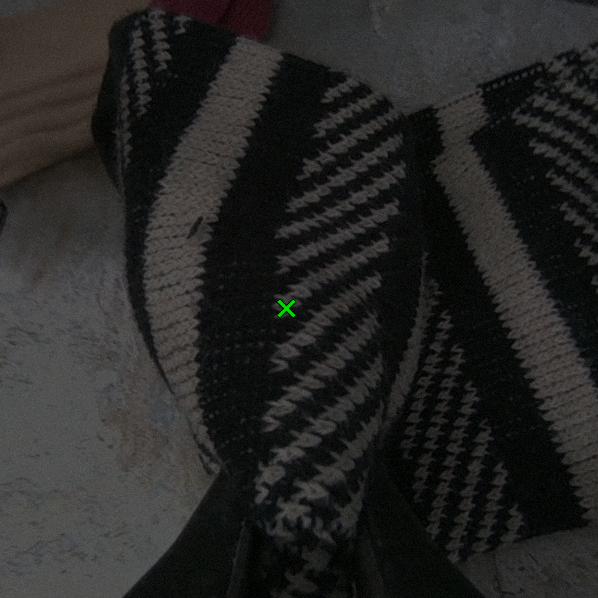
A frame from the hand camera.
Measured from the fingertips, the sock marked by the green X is 1.4 in away.
